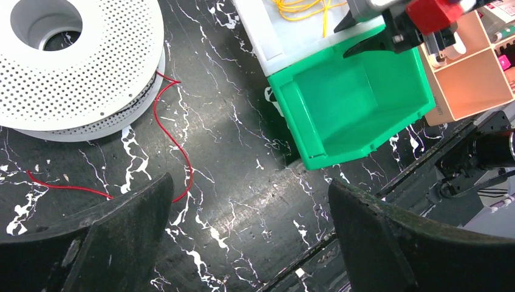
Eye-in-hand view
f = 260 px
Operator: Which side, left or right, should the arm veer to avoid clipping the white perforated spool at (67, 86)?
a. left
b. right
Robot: b
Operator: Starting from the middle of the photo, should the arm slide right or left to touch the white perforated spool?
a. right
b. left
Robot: b
